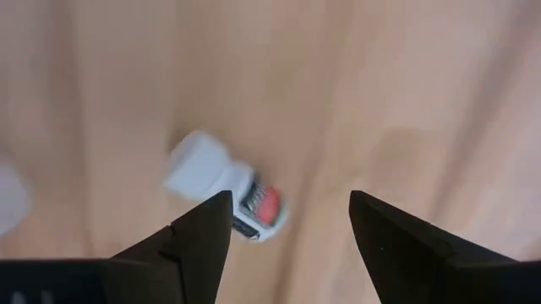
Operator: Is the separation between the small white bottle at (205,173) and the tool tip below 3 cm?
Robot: no
